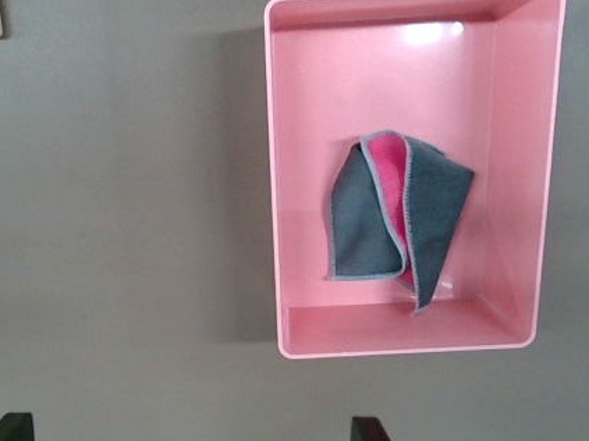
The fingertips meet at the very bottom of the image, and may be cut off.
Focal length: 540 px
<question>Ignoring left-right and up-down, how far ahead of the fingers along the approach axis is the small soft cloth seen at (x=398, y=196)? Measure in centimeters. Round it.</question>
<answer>38</answer>
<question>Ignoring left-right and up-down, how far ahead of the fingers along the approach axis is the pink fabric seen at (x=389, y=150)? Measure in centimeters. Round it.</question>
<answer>38</answer>
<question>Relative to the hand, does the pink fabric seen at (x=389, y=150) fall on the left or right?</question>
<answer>right</answer>
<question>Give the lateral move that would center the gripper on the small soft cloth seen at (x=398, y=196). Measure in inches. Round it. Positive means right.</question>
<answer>7</answer>
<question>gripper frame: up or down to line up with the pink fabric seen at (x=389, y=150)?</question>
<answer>up</answer>
